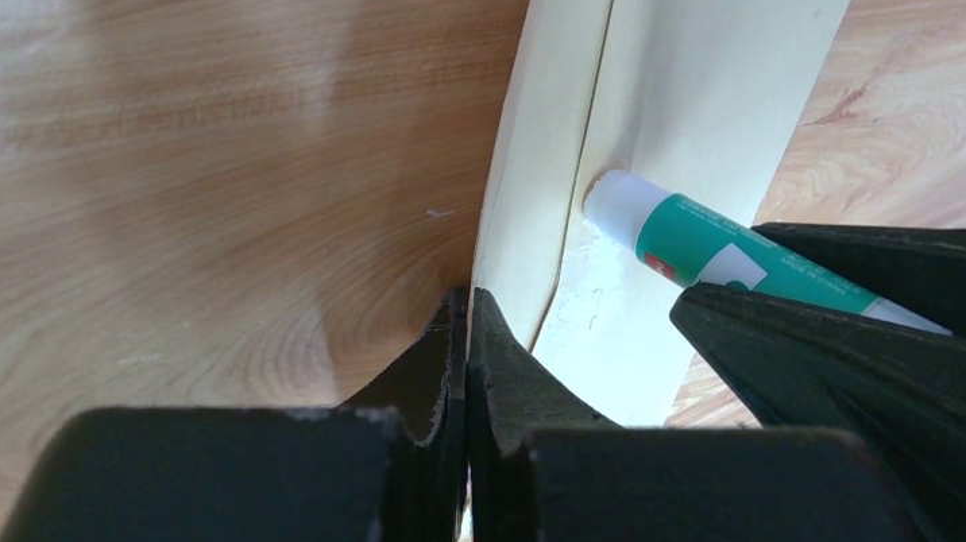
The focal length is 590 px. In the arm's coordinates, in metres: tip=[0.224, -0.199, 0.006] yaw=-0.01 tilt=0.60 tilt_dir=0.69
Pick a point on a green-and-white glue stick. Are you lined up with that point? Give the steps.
Green-and-white glue stick: pixel (690, 243)
Where the gripper would land if lowered straight down: (460, 290)
Gap right in the picture ≈ 0.040 m
Gap up in the picture ≈ 0.022 m
Picture right, in the arm's axes = (cos(yaw), sin(yaw)) = (cos(-0.01), sin(-0.01)) = (1.000, -0.010)
Picture up, in the arm's axes = (-sin(yaw), cos(yaw)) = (0.010, 1.000)
Move = gap right × picture right + gap up × picture up = 0.040 × (1.000, -0.010) + 0.022 × (0.010, 1.000) = (0.040, 0.022) m
New position = tip + move = (0.224, -0.199) + (0.040, 0.022) = (0.264, -0.177) m
Length of the move = √(0.040² + 0.022²) = 0.046 m
Lined up (within 0.02 m)? 0.046 ≥ 0.02, so no
